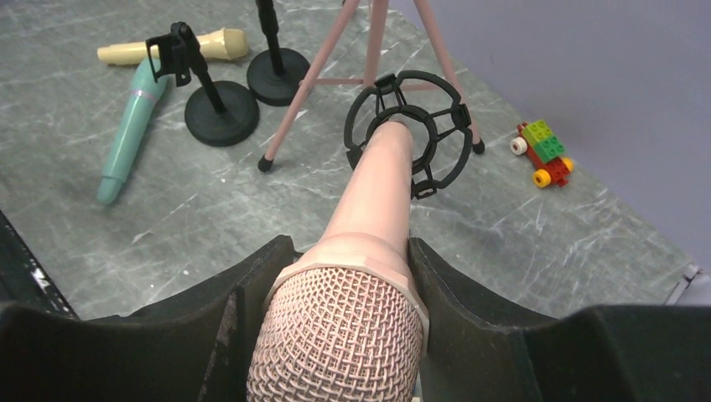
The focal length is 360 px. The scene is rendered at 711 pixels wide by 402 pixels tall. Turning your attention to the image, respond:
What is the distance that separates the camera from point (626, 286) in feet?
1.784

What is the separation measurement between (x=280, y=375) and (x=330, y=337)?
0.52 inches

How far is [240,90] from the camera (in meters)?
0.583

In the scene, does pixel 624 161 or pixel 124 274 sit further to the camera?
pixel 624 161

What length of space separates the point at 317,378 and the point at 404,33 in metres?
0.694

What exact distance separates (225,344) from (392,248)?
57 millimetres

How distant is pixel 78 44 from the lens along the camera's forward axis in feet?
1.998

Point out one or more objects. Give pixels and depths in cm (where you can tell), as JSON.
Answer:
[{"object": "salmon pink microphone", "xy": [379, 179], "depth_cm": 16.5}, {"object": "black shock-mount ring", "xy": [460, 104]}]

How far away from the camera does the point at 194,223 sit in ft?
1.723

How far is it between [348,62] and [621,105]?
1.389 feet

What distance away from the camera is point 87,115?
0.569 meters

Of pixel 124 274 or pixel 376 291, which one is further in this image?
pixel 124 274

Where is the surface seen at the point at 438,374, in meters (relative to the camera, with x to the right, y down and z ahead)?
(0.019, 0.043, 0.089)

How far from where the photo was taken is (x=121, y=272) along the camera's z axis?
0.495 meters

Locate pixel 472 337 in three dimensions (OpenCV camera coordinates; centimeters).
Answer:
(1.8, 2.3, 6.0)

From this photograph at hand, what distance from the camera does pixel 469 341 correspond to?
62 mm

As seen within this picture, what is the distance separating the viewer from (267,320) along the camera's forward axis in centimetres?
9.2

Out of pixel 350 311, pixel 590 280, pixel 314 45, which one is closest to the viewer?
pixel 350 311
